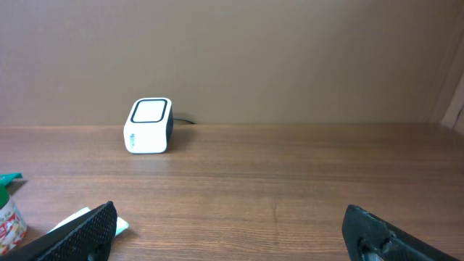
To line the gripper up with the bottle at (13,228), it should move 26 centimetres left and 15 centimetres down.
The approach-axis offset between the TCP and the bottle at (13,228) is 13 centimetres.
